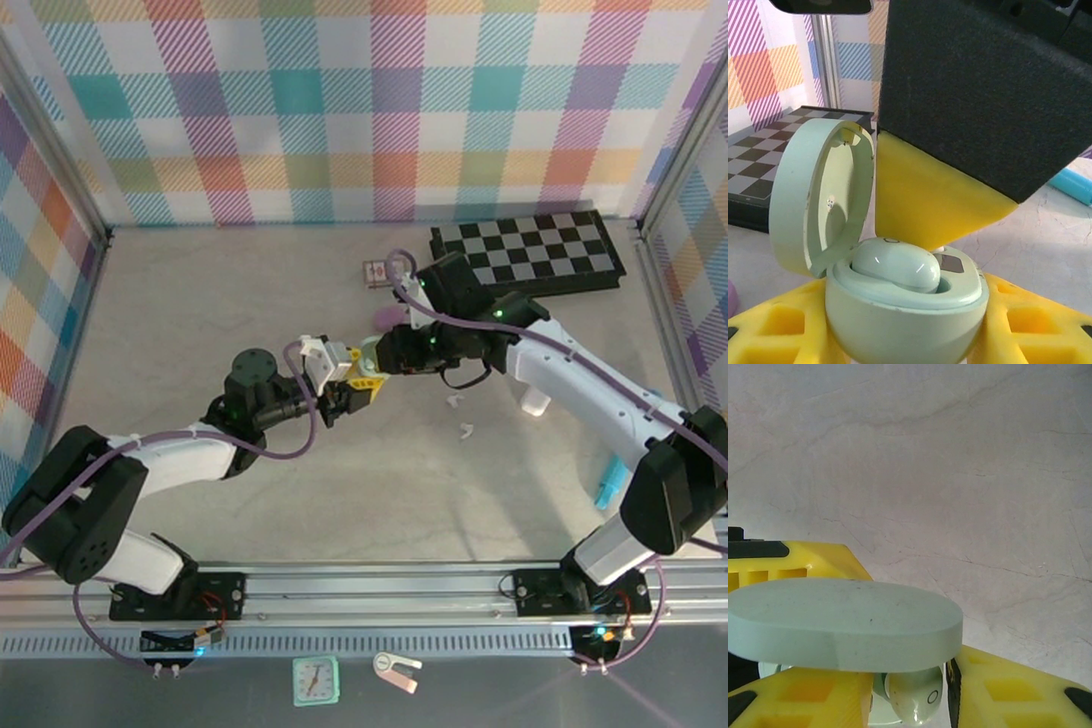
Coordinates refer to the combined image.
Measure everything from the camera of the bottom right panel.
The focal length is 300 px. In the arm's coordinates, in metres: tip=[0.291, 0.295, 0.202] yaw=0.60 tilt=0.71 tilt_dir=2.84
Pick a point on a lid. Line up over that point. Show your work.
Lid: at (839, 626)
Going straight down, the gripper lands at: (908, 659)
Gap right in the image ≈ 0.005 m, ignoring height (the point only appears left of the landing spot because of the viewpoint)
Gap up in the image ≈ 0.017 m
Image right, in the arm's axes = (cos(yaw), sin(yaw)) = (cos(0.60), sin(0.60)) = (0.825, 0.565)
Image up, in the arm's axes = (-sin(yaw), cos(yaw)) = (-0.565, 0.825)
Move = gap right · image right + gap up · image up = 0.005 · (0.825, 0.565) + 0.017 · (-0.565, 0.825) = (-0.005, 0.017) m
Goal = tip + move = (0.291, 0.295) + (-0.005, 0.017) = (0.286, 0.312) m
Distance to move = √((-0.005)² + 0.017²) = 0.018 m
Lined up to begin with (within 0.02 m)? 0.018 < 0.02, so yes
